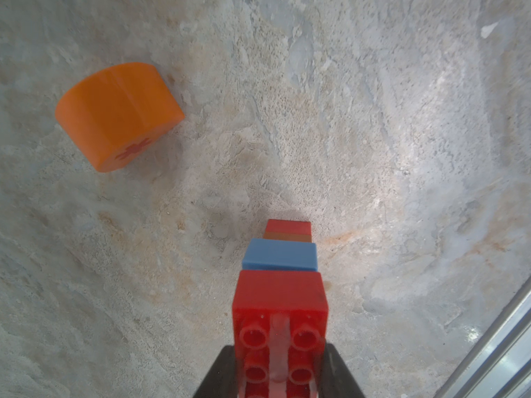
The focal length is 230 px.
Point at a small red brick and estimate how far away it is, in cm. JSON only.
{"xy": [288, 226], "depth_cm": 15.7}
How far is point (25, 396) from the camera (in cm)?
29.4
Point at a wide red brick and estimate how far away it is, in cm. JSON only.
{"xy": [279, 307], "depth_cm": 7.6}
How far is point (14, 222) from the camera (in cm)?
18.4
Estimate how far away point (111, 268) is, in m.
0.20
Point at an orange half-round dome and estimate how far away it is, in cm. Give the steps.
Location: (118, 112)
Opposite edges: (75, 144), (162, 78)
Size in pixels = sqrt((162 - 75)**2 + (144 - 78)**2) = 109 px
Real size ~ 5.5 cm
Depth = focal length * real size / size in pixels = 230 * 5.5 / 109 = 11.6 cm
